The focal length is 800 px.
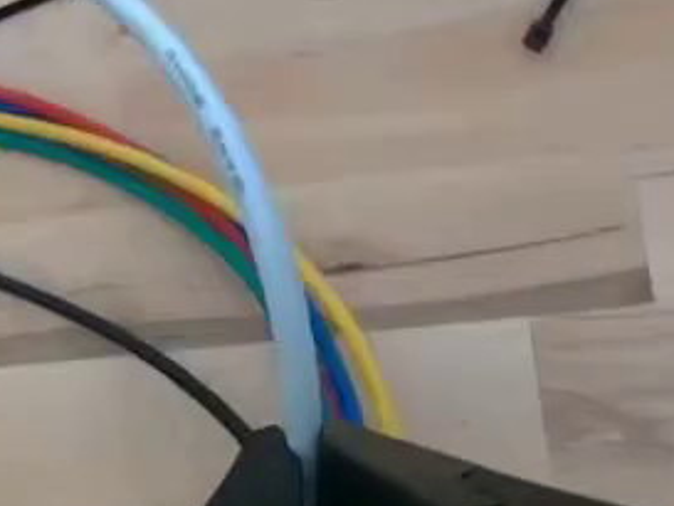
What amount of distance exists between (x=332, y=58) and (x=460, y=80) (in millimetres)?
38

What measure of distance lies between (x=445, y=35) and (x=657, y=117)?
0.062m

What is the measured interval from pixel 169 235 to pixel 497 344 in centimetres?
9.6

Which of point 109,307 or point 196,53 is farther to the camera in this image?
point 196,53

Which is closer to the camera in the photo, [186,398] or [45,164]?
[186,398]

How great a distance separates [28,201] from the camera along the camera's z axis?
23.5cm

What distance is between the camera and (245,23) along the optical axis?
0.248m

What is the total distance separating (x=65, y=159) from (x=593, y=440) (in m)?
0.167

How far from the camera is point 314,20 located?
0.247 m

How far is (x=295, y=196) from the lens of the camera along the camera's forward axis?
230 millimetres

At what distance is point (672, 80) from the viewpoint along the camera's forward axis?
234 millimetres

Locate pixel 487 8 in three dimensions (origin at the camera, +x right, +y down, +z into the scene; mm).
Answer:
(42, -70, 244)

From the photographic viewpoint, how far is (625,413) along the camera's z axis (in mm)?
208

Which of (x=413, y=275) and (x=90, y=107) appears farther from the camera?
(x=90, y=107)

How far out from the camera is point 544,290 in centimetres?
21.8

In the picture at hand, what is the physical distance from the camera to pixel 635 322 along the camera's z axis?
0.703 ft

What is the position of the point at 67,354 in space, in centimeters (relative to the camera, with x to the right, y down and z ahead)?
(-7.7, 2.9, 22.0)

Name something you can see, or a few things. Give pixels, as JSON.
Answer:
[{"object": "cables", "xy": [53, 136]}]
